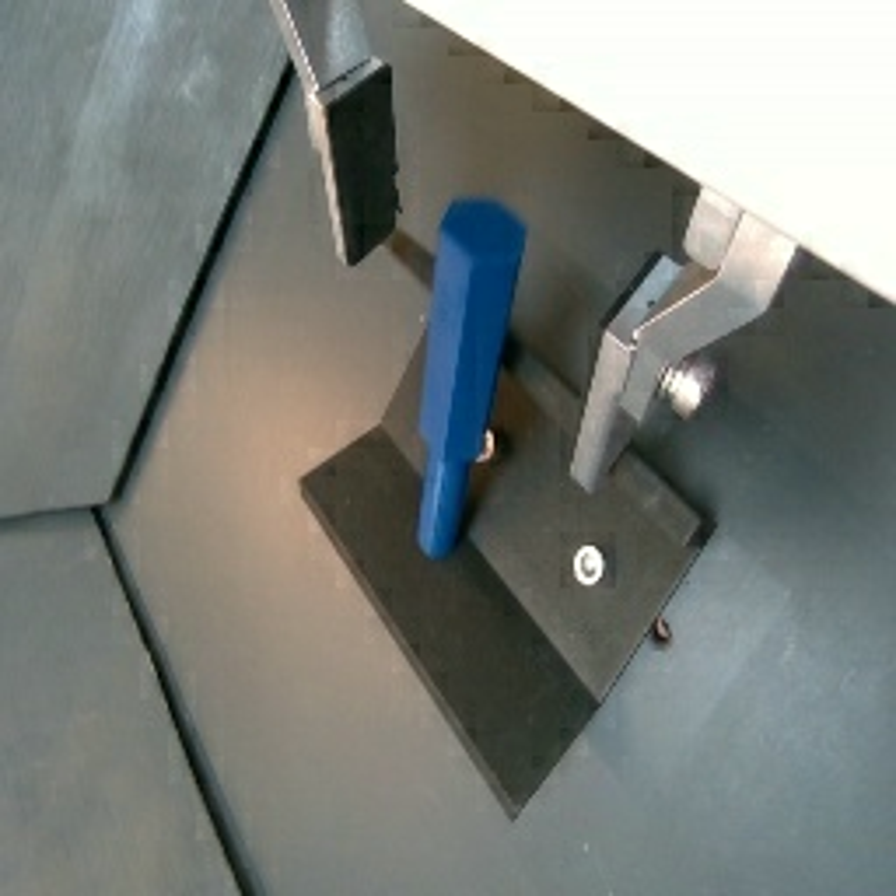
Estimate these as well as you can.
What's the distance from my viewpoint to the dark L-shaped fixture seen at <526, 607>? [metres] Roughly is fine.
Along the camera's viewing axis, the dark L-shaped fixture seen at <526, 607> is 0.19 m out.
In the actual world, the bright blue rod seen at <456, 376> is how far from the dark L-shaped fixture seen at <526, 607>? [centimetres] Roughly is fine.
The estimated distance from the dark L-shaped fixture seen at <526, 607> to the bright blue rod seen at <456, 376> is 8 cm.
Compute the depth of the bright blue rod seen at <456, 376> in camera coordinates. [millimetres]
The bright blue rod seen at <456, 376> is at a depth of 145 mm.
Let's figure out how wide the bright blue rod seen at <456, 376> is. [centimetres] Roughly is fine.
The breadth of the bright blue rod seen at <456, 376> is about 2 cm.
